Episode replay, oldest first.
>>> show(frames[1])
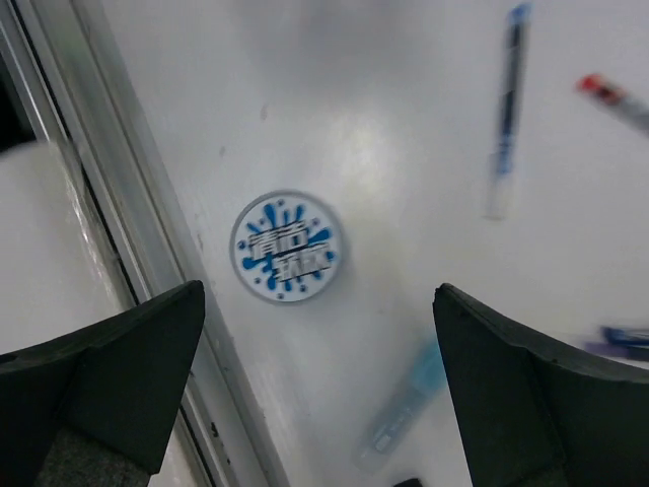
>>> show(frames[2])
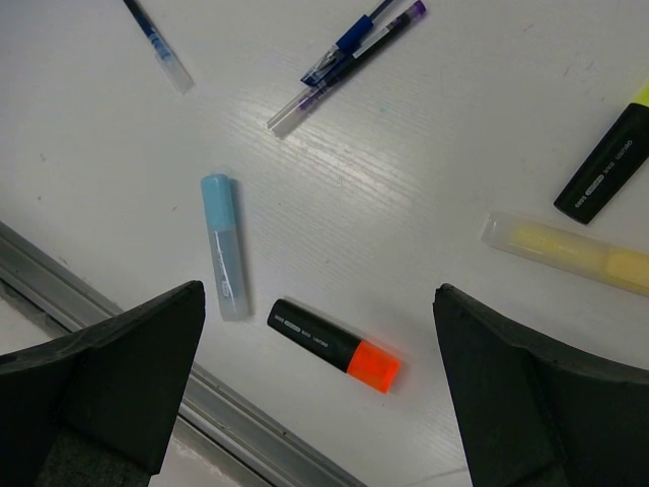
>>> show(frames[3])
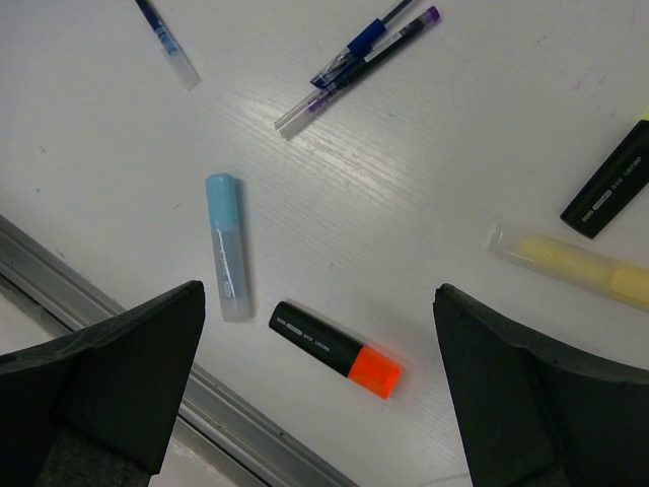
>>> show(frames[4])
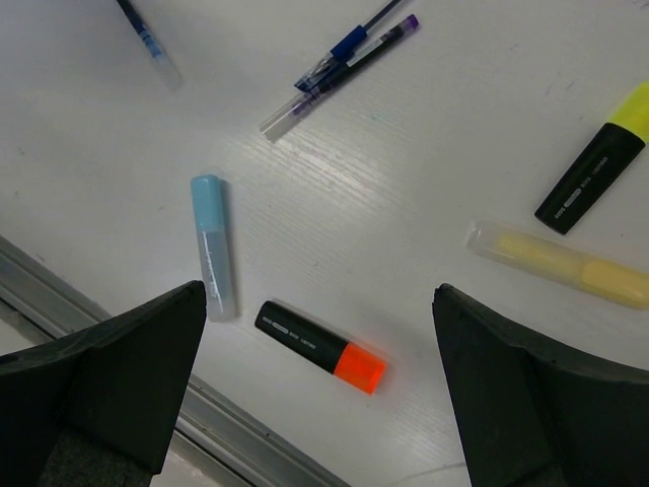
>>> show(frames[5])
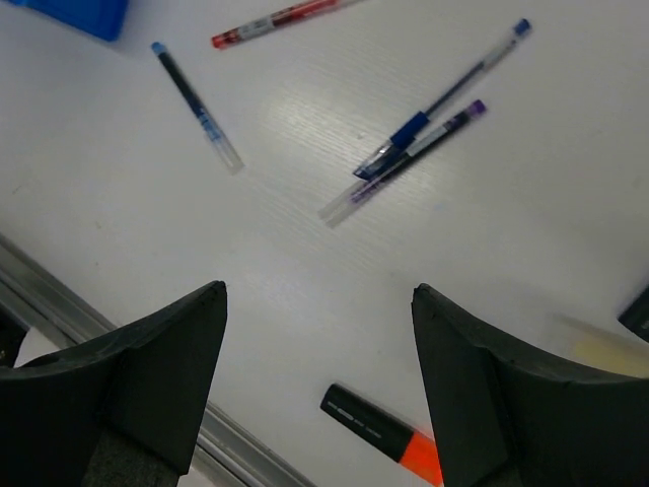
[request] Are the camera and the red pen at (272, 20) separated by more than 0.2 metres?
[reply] yes
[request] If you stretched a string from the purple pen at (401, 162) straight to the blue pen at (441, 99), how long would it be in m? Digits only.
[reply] 0.051
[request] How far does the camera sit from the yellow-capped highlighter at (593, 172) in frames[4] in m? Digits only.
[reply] 0.254
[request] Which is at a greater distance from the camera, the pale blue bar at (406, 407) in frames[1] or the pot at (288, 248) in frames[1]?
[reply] pale blue bar
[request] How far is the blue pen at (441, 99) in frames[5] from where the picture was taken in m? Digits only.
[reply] 0.277
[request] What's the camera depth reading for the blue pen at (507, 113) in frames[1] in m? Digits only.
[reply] 0.272
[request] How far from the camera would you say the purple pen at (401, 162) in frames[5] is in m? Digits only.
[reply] 0.287
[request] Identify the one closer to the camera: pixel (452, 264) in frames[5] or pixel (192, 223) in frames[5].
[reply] pixel (452, 264) in frames[5]
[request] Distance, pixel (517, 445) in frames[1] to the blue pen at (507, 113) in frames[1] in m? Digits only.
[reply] 0.245
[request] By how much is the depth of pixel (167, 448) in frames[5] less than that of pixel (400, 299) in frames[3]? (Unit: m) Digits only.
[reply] 0.192
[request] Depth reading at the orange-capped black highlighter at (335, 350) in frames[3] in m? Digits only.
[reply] 0.291
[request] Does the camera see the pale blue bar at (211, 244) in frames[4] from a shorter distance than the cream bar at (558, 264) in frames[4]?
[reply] no
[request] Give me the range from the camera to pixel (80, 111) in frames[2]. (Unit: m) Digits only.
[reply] 0.373
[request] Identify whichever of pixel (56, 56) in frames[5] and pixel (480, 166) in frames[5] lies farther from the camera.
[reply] pixel (56, 56) in frames[5]
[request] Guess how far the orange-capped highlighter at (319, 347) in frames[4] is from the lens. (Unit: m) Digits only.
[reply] 0.296
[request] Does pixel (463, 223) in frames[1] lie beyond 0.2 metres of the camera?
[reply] yes
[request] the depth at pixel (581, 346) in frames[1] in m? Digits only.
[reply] 0.277
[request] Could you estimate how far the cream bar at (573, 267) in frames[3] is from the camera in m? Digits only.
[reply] 0.249
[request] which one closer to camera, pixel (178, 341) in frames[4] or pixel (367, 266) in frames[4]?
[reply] pixel (178, 341) in frames[4]
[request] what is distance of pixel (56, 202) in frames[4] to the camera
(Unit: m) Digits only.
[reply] 0.368
